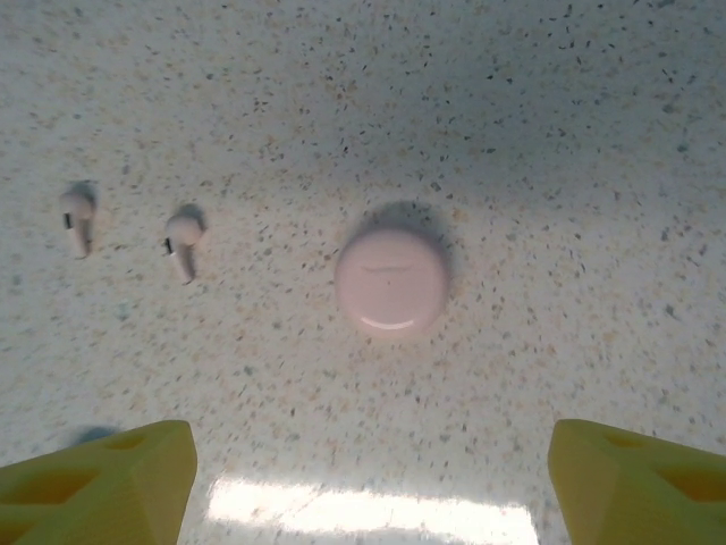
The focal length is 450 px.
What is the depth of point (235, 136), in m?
0.213
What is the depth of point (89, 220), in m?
0.226
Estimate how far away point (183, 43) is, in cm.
21.6
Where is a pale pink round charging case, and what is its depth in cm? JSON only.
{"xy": [391, 275], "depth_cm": 18.3}
